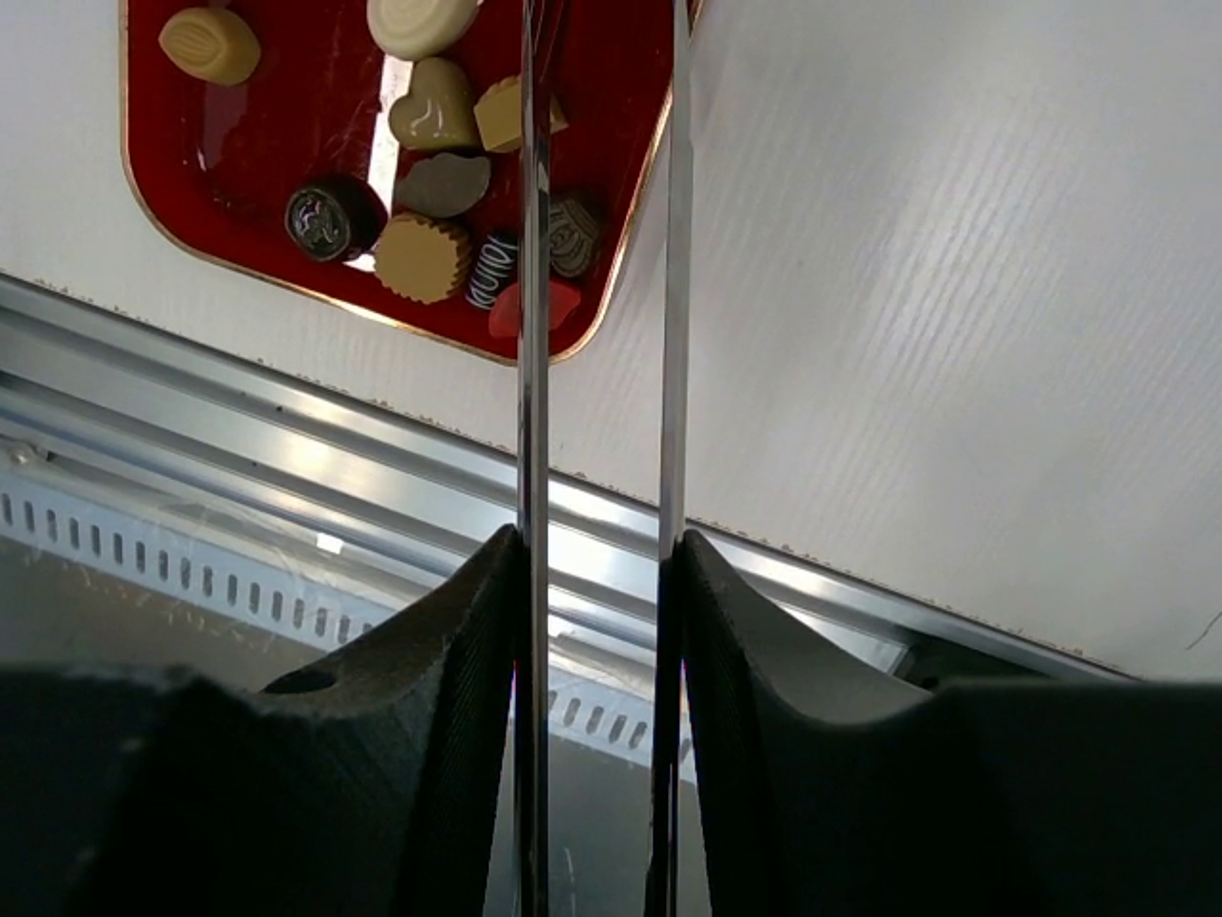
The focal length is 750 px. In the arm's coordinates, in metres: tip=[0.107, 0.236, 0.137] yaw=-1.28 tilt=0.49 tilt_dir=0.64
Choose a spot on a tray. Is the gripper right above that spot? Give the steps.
Tray: pixel (218, 157)
Spot straight below the gripper: (671, 367)
Gap right in the picture ≈ -0.158 m
Gap up in the picture ≈ 0.068 m
Picture right, in the arm's axes = (cos(yaw), sin(yaw)) = (cos(-1.28), sin(-1.28)) = (0.287, -0.958)
Picture up, in the arm's axes = (-sin(yaw), cos(yaw)) = (0.958, 0.287)
Move = gap right × picture right + gap up × picture up = -0.158 × (0.287, -0.958) + 0.068 × (0.958, 0.287) = (0.020, 0.171) m
Target = tip + move = (0.107, 0.236) + (0.020, 0.171) = (0.127, 0.407) m
Length of the move = √(0.020² + 0.171²) = 0.172 m
Lined up (within 0.02 m)? 0.172 ≥ 0.02, so no
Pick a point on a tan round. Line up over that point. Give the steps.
Tan round: pixel (422, 256)
Spot straight below the gripper: (671, 367)
Gap right in the picture ≈ -0.080 m
Gap up in the picture ≈ 0.039 m
Picture right, in the arm's axes = (cos(yaw), sin(yaw)) = (cos(-1.28), sin(-1.28)) = (0.287, -0.958)
Picture up, in the arm's axes = (-sin(yaw), cos(yaw)) = (0.958, 0.287)
Move = gap right × picture right + gap up × picture up = -0.080 × (0.287, -0.958) + 0.039 × (0.958, 0.287) = (0.014, 0.088) m
Target = tip + move = (0.107, 0.236) + (0.014, 0.088) = (0.121, 0.324) m
Length of the move = √(0.014² + 0.088²) = 0.089 m
Lined up before the move (within 0.02 m)? 0.089 ≥ 0.02, so no
